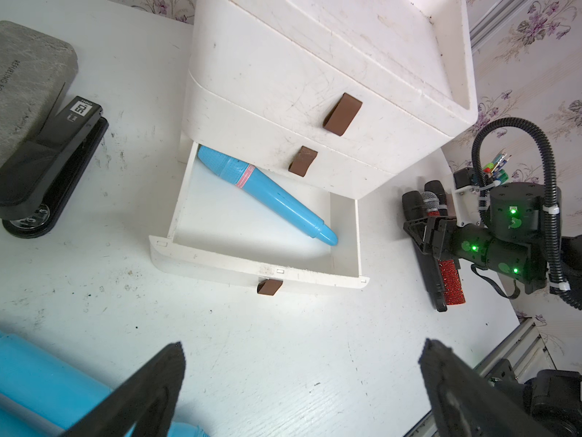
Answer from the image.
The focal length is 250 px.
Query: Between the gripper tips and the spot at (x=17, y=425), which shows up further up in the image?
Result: the gripper tips
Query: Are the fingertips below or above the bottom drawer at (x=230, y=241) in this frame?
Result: below
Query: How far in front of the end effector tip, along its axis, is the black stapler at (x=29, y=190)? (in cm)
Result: 14 centimeters
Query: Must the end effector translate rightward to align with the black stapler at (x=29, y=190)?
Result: nope
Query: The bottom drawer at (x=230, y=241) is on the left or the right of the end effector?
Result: left
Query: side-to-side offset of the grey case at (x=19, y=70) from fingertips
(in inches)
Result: left by 12 inches
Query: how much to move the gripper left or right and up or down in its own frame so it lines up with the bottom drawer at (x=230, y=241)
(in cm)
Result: left by 10 centimeters and down by 10 centimeters
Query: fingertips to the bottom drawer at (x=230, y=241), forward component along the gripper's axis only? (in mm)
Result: 224 millimeters
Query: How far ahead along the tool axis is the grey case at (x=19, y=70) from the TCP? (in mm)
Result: 233 millimeters
